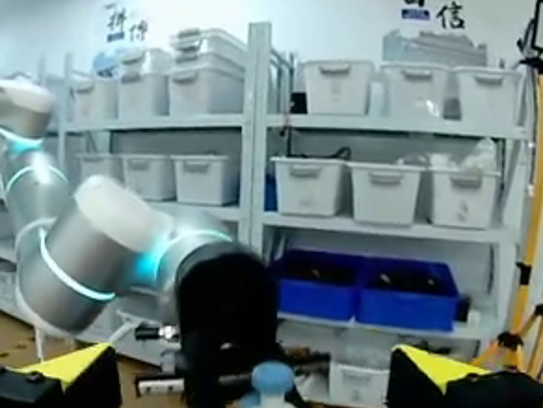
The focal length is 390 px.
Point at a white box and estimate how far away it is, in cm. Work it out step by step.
Pixel: (309, 181)
Opposite edges: (278, 187), (341, 187)
Span in pixels = 341 − 278 = 63 px
Real span ≈ 25.5 cm
Depth = focal length × real span / span in pixels = 390 × 25.5 / 63 = 157.9 cm
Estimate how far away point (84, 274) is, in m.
0.35
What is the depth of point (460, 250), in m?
1.91
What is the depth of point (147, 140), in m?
2.36
